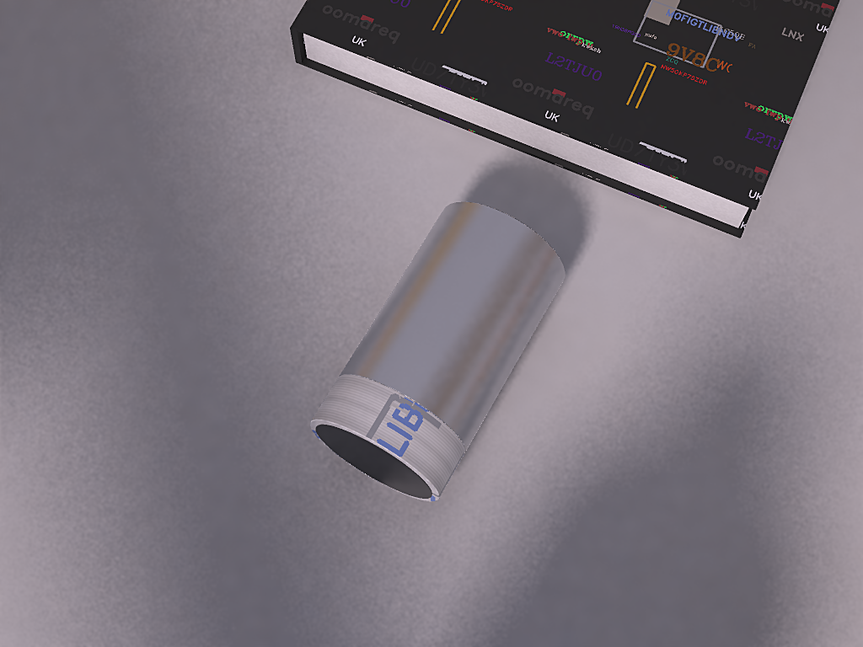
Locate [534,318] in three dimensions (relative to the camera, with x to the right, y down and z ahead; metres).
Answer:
(0.023, -0.001, 0.274)

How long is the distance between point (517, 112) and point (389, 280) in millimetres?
53

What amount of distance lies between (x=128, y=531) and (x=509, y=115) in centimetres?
13.7

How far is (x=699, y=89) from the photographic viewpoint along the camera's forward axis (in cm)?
30.4

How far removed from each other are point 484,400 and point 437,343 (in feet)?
0.057

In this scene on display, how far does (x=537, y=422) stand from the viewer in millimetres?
288

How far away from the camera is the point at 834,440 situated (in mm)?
286

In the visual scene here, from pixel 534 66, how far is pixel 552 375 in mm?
79

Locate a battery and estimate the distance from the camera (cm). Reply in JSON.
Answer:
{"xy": [440, 350], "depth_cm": 25.9}

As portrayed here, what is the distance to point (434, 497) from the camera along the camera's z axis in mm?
266

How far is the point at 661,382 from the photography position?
292 millimetres

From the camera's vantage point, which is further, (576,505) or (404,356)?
(576,505)

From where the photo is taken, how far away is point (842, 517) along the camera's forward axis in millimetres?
279

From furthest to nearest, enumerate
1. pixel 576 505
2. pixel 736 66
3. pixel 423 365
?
pixel 736 66
pixel 576 505
pixel 423 365

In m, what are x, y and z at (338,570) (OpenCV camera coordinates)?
(-0.021, 0.056, 0.274)

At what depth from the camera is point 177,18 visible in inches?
13.03

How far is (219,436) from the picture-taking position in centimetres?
28.6

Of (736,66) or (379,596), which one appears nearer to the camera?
(379,596)
